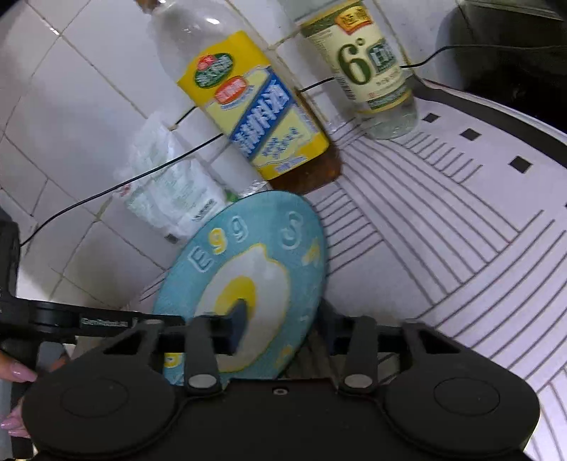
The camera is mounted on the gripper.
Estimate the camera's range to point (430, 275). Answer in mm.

134 mm

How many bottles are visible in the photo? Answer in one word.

Two

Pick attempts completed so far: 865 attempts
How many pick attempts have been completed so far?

865 attempts

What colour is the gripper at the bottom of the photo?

The gripper is black.

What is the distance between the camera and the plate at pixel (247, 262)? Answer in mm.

212 mm

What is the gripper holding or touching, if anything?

Apparently nothing; its jaws look open

